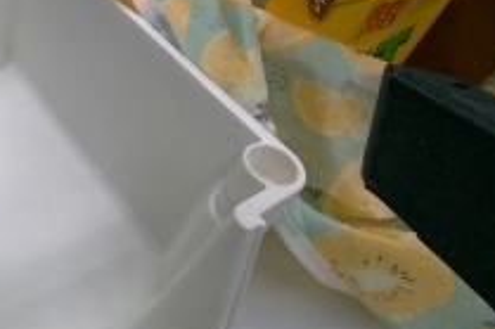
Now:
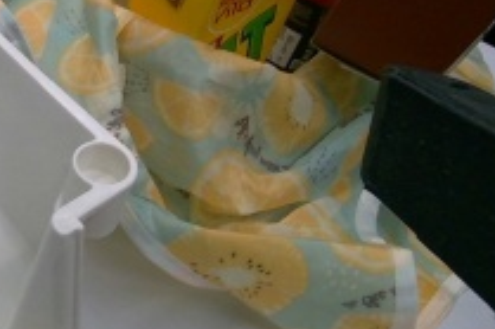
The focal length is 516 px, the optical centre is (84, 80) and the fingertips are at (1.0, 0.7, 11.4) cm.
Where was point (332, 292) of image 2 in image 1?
[476, 309]
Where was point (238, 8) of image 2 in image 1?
[380, 25]
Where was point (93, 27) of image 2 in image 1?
[234, 24]
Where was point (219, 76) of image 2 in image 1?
[362, 80]
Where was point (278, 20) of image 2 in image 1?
[412, 40]
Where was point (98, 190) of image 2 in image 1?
[273, 190]
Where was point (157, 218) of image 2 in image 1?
[306, 213]
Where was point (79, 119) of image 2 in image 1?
[239, 117]
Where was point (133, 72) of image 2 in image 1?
[271, 70]
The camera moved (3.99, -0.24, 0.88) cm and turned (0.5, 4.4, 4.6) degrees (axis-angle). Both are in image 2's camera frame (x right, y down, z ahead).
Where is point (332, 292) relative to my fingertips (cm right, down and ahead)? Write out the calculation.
Match in image 1: (476, 309)
Lens distortion: small
Without the rotation = (476, 309) rotated by (-0.5, -4.4, -4.6) degrees = (434, 273)
Shift in x = 434 - 332 = 102 px
Pixels from centre = 434 - 84 = 350 px
Depth = (focal length * move right - pixels from centre * move ahead) / shift = (516 * 3.99 - 350 * 0.88) / 102 = (2058.84 - 308) / 102 = 1750.84 / 102 = 17.2 cm
Right of the camera = (x - centre x) * depth / focal length = (332 - 84) * 17.2 / 516 = 8.3 cm
Down from the camera = (y - centre y) * depth / focal length = (292 - 80) * 17.2 / 516 = 7.1 cm
From the fingertips = (right, down, depth) - fingertips = (8.3, 7.1, 17.2) - (1.0, 0.7, 11.4) = (7.3, 6.4, 5.8) cm
Between the fingers? no
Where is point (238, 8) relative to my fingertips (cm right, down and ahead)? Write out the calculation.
Match in image 1: (380, 25)
Lens distortion: small
Without the rotation = (380, 25) rotated by (-0.5, -4.4, -4.6) degrees = (324, 11)
Shift in x = 324 - 238 = 86 px
Pixels from centre = 324 - 84 = 240 px
Depth = (focal length * move right - pixels from centre * move ahead) / shift = (516 * 3.99 - 240 * 0.88) / 86 = (2058.84 - 211.2) / 86 = 1847.64 / 86 = 21.5 cm
Right of the camera = (x - centre x) * depth / focal length = (238 - 84) * 21.5 / 516 = 6.4 cm
Down from the camera = (y - centre y) * depth / focal length = (8 - 80) * 21.5 / 516 = -3.0 cm
From the fingertips = (right, down, depth) - fingertips = (6.4, -3.0, 21.5) - (1.0, 0.7, 11.4) = (5.4, -3.7, 10.1) cm
Between the fingers? no
